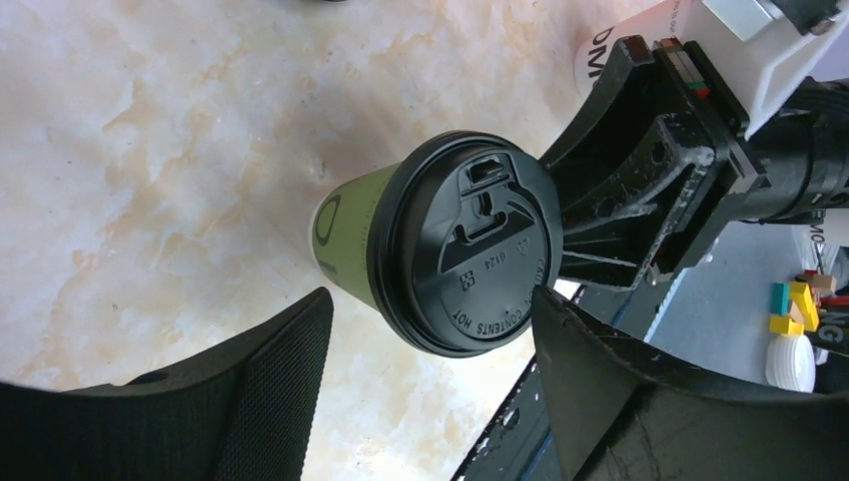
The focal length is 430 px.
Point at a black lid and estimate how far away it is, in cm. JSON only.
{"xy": [467, 229], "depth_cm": 15.9}
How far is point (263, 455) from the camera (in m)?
0.089
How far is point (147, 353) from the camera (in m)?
0.203
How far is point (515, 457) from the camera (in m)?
0.356
